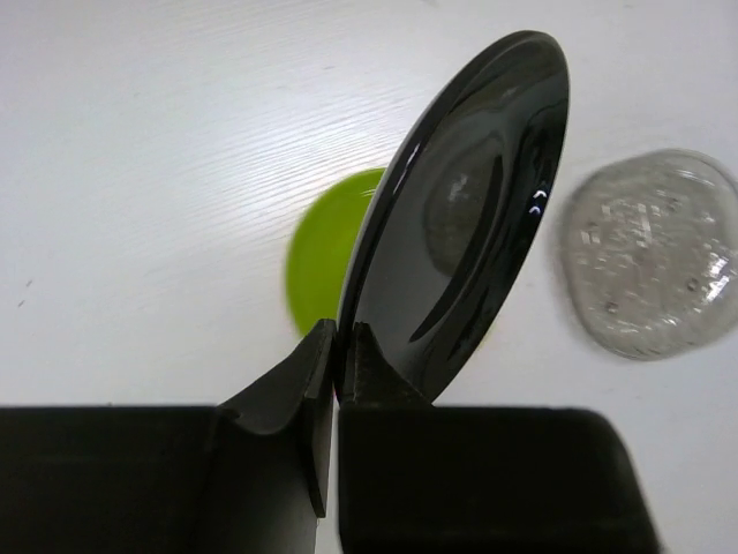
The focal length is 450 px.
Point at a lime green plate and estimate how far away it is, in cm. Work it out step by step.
Position in the image: (324, 239)
Edge pixels: (297, 328), (346, 179)
Apparent size = sqrt((346 - 297)**2 + (328 - 179)**2) = 157 px
Actual size ~ 10.9 cm
Distance = focal length * actual size / apparent size = 450 * 10.9 / 157 = 31.2 cm
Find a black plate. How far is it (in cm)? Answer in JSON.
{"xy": [452, 219], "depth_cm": 17.8}
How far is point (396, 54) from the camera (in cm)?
32.7
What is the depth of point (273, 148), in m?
0.325
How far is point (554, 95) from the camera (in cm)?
17.2
